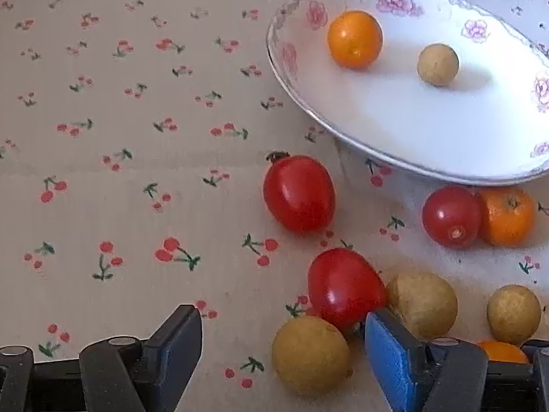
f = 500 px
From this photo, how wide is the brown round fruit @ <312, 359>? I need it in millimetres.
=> 28 millimetres
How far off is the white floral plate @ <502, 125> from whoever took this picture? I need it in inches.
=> 11 inches
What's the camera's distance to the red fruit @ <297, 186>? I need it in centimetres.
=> 21 centimetres
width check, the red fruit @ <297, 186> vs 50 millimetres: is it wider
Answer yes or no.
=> No
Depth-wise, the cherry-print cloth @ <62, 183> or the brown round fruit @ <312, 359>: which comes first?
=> The brown round fruit
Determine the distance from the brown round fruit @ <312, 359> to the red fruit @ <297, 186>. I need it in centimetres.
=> 7 centimetres
